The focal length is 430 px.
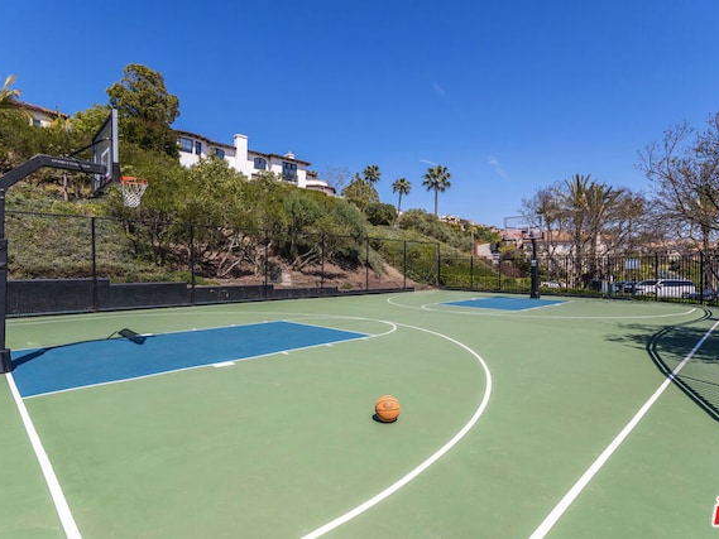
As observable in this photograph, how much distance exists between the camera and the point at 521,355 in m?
7.91

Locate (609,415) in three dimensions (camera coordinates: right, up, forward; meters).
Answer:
(2.80, -1.64, 4.75)

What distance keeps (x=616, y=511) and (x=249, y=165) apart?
57663 millimetres

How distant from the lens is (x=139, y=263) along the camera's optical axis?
19081 millimetres

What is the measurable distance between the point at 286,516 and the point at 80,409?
11.3 ft

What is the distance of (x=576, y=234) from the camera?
29420 millimetres

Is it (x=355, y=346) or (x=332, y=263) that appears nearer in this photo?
(x=355, y=346)

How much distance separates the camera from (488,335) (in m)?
10.2

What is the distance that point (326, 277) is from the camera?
1044 inches

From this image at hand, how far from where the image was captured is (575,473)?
3.41 metres

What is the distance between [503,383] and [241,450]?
376 centimetres

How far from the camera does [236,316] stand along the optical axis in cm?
1374

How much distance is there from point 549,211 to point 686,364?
86.1 feet

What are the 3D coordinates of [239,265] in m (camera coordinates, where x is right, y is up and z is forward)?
(-6.68, 0.21, 24.09)

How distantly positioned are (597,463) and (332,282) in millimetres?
22528

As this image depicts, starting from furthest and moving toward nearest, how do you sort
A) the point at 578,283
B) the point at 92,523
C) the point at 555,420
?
the point at 578,283 > the point at 555,420 > the point at 92,523

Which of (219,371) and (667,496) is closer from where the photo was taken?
(667,496)

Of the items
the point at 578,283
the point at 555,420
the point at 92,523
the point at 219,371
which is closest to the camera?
the point at 92,523

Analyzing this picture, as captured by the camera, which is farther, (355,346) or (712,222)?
(712,222)

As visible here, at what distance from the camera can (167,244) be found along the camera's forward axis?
2084cm

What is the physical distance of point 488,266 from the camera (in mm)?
32444

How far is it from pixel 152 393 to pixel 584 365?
6626mm

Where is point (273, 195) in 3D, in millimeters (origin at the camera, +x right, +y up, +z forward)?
(-5250, 4562, 26422)
